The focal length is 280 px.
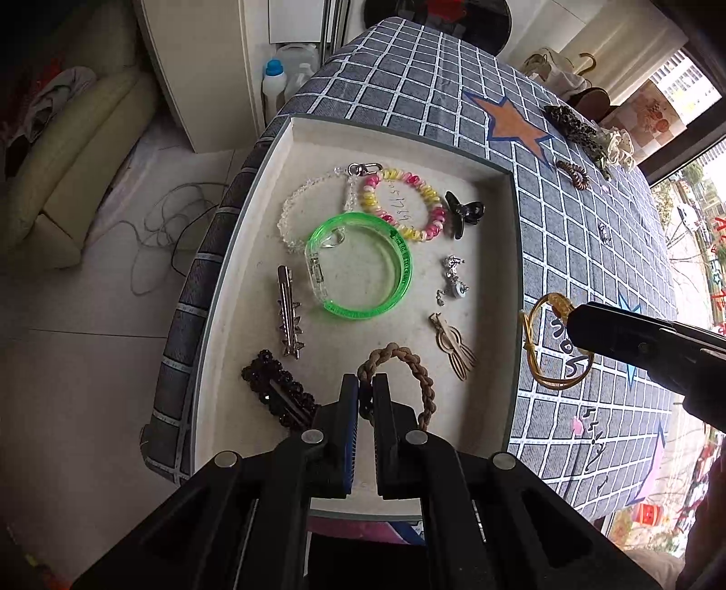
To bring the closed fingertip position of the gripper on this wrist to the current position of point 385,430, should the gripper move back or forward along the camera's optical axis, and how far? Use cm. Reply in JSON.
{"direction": "back", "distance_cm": 4.5}

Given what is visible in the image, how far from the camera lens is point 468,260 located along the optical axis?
0.731 ft

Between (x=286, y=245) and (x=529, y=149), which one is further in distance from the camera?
(x=529, y=149)

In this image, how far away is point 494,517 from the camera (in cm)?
5.3

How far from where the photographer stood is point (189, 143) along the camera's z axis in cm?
79.4

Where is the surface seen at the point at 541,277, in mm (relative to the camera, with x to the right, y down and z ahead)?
(175, -32, 240)

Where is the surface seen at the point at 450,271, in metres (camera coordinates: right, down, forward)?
(0.068, -0.031, 0.215)

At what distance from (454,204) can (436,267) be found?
58 millimetres

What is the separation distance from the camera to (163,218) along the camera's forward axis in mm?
727

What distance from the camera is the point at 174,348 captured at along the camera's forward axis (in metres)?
0.174

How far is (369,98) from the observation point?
0.255 meters

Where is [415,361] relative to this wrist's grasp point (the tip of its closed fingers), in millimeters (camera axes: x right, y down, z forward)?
(26, -9, 9)

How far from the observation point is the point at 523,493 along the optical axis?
5.4 cm

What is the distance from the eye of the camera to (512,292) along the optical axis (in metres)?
0.199

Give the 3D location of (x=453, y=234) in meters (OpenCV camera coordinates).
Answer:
(0.074, -0.065, 0.225)

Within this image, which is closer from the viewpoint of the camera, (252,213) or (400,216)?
(252,213)

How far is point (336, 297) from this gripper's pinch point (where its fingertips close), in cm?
8.4

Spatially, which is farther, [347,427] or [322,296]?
[322,296]

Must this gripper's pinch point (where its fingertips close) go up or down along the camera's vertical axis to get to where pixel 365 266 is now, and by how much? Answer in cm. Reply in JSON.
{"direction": "up", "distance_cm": 6.7}

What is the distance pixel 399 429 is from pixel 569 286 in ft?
0.897

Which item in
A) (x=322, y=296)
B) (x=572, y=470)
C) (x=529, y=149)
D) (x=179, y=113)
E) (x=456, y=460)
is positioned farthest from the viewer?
(x=179, y=113)

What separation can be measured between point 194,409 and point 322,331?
0.102 metres

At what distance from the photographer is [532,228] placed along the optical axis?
25.1 centimetres

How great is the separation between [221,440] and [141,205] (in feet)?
3.317

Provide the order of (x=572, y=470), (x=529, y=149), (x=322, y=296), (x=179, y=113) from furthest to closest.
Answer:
(x=179, y=113) → (x=529, y=149) → (x=572, y=470) → (x=322, y=296)

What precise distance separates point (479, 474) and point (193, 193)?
103.2 centimetres

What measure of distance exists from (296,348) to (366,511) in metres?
0.122
